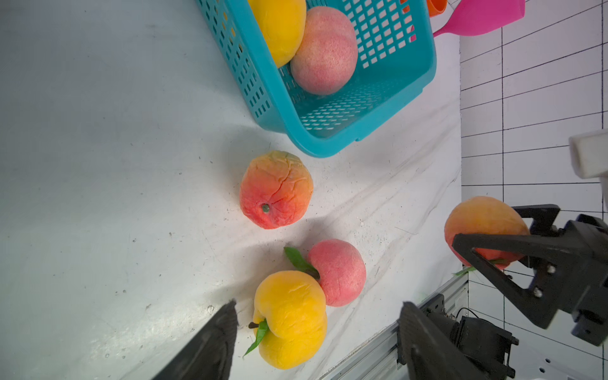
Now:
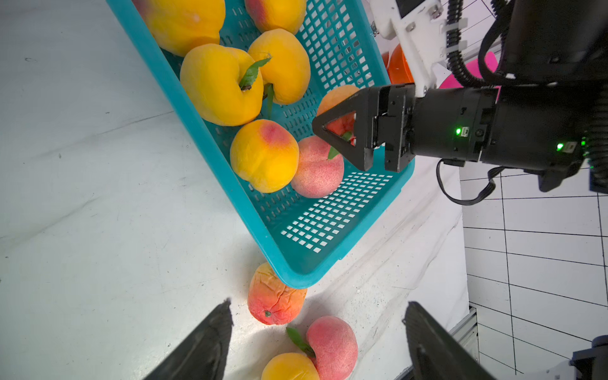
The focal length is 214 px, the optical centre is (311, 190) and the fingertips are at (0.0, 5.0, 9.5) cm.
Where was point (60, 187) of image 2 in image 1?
out of view
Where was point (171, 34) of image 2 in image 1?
out of view
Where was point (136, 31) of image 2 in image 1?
out of view
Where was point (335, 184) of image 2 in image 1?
[348, 68]
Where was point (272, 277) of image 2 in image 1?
[272, 161]
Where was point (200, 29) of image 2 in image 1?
out of view
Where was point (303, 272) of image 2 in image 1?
[318, 136]
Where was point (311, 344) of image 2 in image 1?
[314, 262]
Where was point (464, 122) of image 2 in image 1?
out of view
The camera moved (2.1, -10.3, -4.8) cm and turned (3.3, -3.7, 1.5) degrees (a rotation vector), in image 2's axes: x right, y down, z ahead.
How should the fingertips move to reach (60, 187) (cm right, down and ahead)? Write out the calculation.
Same point in image 1: out of view, so can't triangulate
Estimated depth ≈ 18.8 cm
Right of the camera = (x − centre x) × depth / focal length = (60 − 311) × 18.8 / 214 = -22.1 cm
Down from the camera = (y − centre y) × depth / focal length = (187 − 190) × 18.8 / 214 = -0.3 cm
Offset = (right, down, depth) − fingertips = (-22.1, -0.3, 18.8) − (0.0, 5.0, 9.5) = (-22.1, -5.3, 9.3) cm
Between the fingers? no
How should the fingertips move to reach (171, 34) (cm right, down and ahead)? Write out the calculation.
Same point in image 1: out of view, so can't triangulate
Estimated depth ≈ 20.0 cm
Right of the camera ≈ -13.2 cm
Down from the camera ≈ -13.7 cm
Offset = (right, down, depth) − fingertips = (-13.2, -13.7, 20.0) − (0.0, 5.0, 9.5) = (-13.2, -18.7, 10.5) cm
Between the fingers? no
